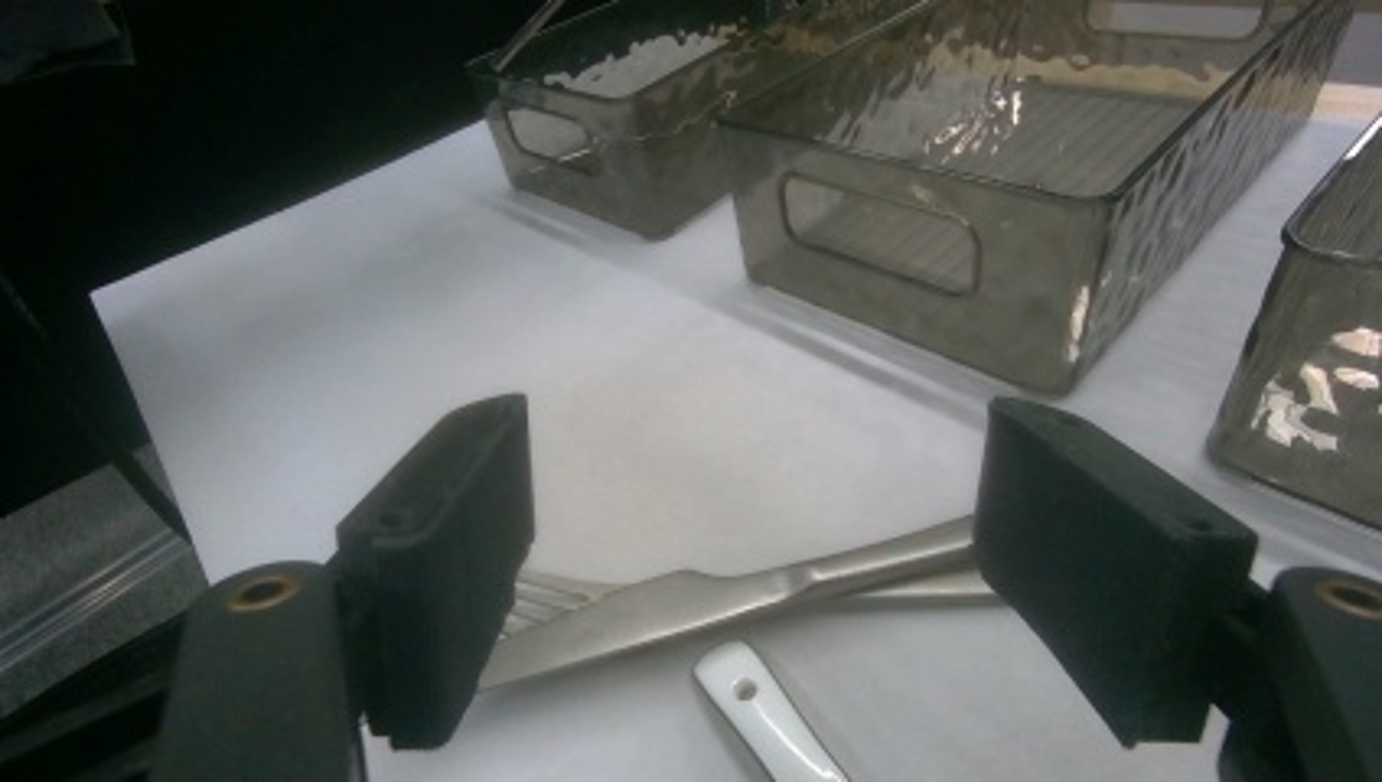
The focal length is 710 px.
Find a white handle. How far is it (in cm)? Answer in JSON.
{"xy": [735, 679], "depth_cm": 18.1}
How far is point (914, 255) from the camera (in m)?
0.311
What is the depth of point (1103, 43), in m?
0.394
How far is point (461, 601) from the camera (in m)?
0.073
